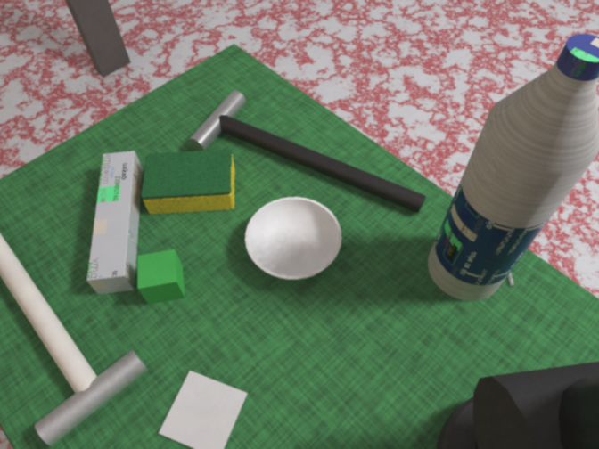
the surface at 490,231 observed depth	45.0 centimetres.
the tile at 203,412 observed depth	49.7 centimetres.
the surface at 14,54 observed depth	205.9 centimetres.
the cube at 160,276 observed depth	53.9 centimetres.
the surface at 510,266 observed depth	50.5 centimetres.
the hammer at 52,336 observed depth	52.0 centimetres.
